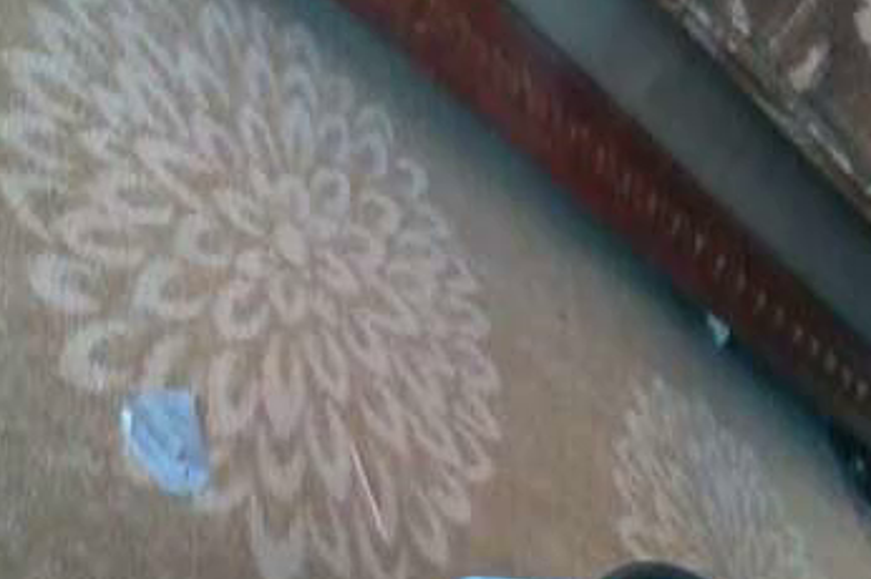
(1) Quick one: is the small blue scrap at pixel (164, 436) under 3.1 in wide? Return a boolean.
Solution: True
